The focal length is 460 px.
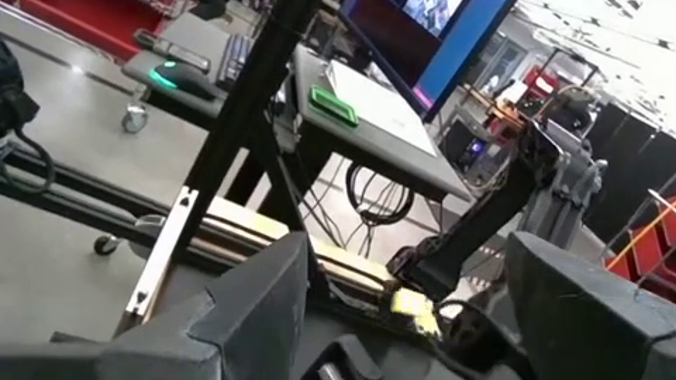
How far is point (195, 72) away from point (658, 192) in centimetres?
425.6

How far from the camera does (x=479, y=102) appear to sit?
4.972m

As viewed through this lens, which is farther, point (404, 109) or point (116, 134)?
point (116, 134)

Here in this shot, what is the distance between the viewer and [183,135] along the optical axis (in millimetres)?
2590

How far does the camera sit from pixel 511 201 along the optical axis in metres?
0.557

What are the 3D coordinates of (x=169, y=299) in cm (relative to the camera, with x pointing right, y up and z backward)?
(-19.9, -12.9, -55.5)

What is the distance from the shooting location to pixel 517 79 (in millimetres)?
4930

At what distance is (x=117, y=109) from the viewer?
8.034 ft

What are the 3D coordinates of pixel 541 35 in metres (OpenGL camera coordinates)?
(2.214, 1.677, -4.758)

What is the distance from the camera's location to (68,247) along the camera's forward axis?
1.638m

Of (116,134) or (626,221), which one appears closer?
(116,134)

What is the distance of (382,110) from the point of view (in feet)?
3.791

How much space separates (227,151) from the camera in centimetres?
54.5

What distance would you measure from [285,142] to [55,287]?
1.031 meters

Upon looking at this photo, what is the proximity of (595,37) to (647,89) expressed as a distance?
75.5 cm

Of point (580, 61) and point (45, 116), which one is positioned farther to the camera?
point (580, 61)

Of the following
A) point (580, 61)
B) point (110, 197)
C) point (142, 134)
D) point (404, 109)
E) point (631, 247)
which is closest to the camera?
point (110, 197)

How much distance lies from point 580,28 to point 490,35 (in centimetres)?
459.2

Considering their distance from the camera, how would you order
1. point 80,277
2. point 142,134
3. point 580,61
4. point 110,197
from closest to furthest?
1. point 110,197
2. point 80,277
3. point 142,134
4. point 580,61

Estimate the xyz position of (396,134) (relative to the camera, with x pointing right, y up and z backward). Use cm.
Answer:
(14.1, 13.3, -107.8)

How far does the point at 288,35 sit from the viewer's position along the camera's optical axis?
0.483m

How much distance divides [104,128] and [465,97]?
3.892 meters

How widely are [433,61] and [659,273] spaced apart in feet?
11.872
